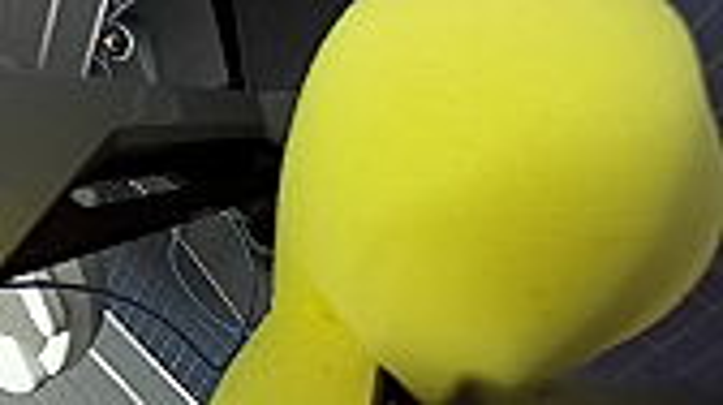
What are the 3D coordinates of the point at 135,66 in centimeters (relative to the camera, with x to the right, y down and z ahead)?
(-32.0, -20.7, 55.5)

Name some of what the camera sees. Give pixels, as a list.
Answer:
- sponge (497,196)

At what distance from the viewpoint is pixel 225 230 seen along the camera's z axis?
20.26 inches

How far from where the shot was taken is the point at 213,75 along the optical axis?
505 millimetres

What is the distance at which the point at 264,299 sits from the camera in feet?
1.65

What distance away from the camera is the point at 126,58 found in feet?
1.82

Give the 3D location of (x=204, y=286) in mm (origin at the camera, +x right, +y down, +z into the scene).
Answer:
(-331, 182, 846)

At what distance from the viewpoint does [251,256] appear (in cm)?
49.8

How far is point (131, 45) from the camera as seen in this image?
1.793ft

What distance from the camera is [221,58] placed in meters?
0.50

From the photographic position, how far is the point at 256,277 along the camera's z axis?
1.639 feet
